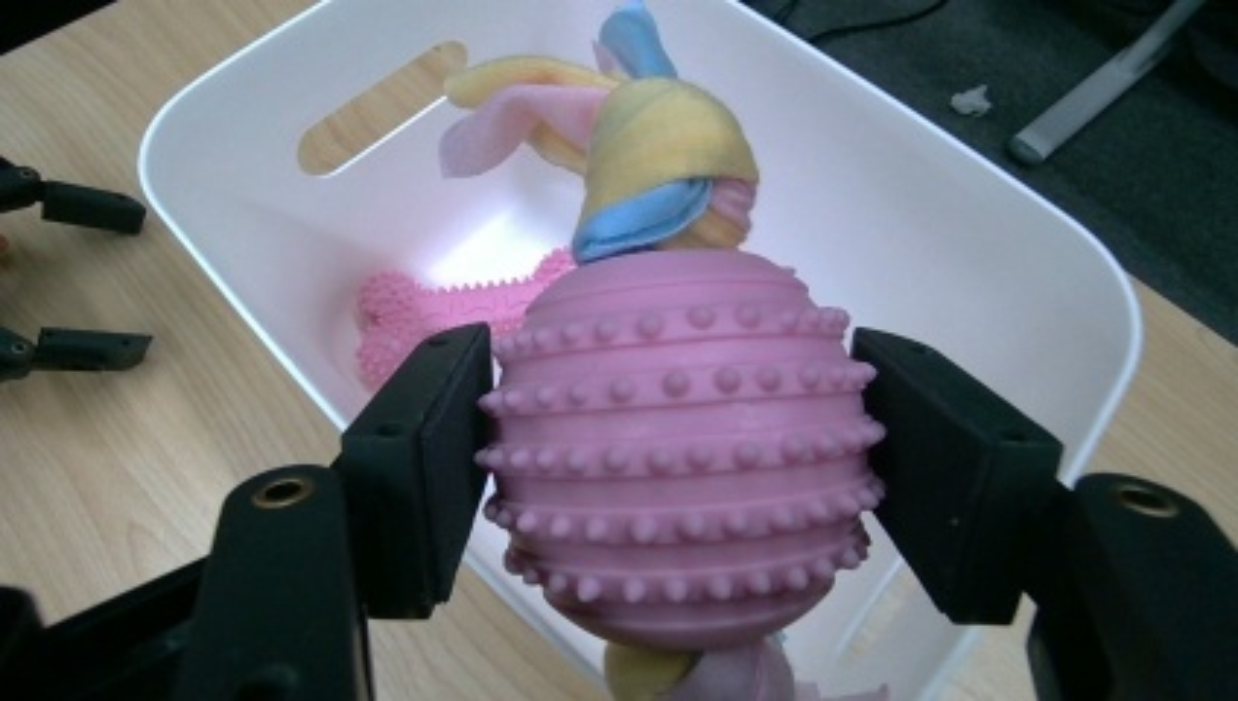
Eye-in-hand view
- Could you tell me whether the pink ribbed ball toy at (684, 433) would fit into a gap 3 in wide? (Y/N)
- Y
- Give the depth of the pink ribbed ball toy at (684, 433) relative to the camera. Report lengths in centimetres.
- 7.2 cm
